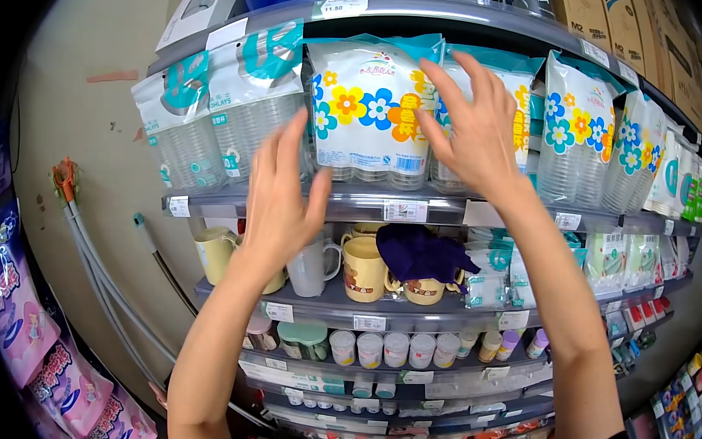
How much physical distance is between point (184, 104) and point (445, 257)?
0.479 m

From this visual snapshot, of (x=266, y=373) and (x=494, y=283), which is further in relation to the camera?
(x=266, y=373)

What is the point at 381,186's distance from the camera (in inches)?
14.38

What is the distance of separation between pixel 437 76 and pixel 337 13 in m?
0.163

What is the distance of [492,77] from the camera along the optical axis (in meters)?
0.192

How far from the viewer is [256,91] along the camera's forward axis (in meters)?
0.286

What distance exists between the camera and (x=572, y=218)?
292 millimetres

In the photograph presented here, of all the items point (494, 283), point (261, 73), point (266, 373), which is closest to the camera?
point (261, 73)

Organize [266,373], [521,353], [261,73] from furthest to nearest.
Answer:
[266,373] > [521,353] > [261,73]

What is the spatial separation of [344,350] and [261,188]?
438 mm

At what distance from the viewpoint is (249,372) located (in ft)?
2.084

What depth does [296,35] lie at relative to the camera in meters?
0.252

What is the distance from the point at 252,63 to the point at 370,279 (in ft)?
1.290

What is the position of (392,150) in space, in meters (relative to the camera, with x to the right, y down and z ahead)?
(0.050, -0.086, 0.305)

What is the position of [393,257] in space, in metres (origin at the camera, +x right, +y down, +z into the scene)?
(0.068, 0.062, 0.408)

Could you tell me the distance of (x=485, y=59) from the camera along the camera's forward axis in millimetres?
249

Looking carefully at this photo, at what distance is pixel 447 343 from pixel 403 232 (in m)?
0.290

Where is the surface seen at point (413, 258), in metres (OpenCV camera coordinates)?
(0.100, 0.062, 0.398)

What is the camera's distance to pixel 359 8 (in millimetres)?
233

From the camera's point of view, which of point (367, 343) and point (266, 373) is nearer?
point (367, 343)

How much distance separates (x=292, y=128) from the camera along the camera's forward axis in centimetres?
21.7

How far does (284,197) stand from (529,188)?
0.756 feet
